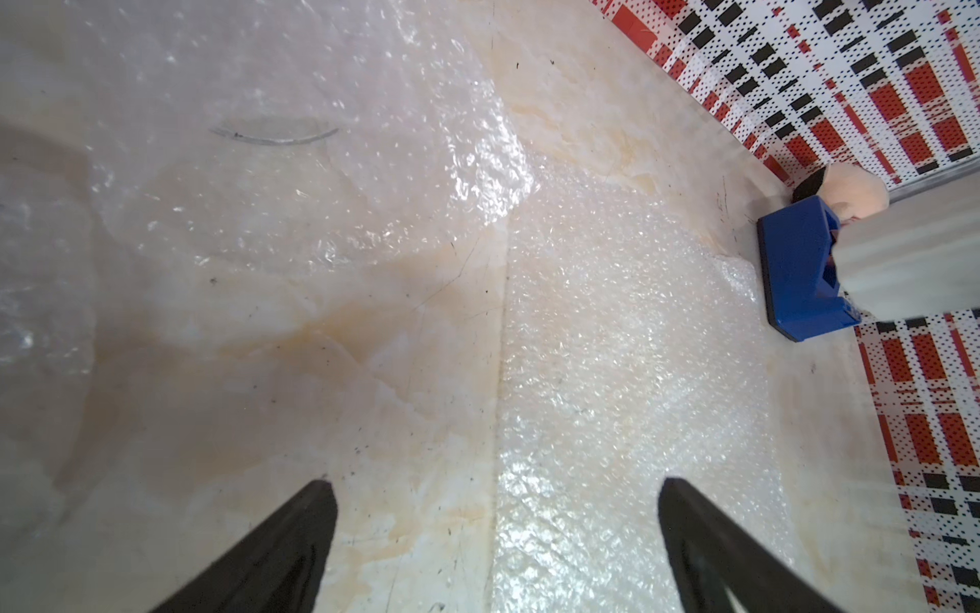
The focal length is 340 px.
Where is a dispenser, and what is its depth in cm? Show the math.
Pixel: (795, 276)
Edges: (790, 206), (818, 335)
Apparent span = √((818 - 790)² + (335 - 206)²) = 132 px
Actual span ≈ 15.4 cm
Depth = focal length · actual span / apparent span = 340 · 15.4 / 132 = 39.7 cm
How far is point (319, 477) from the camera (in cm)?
14.2
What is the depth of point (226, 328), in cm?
13.9
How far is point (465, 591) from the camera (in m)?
0.158
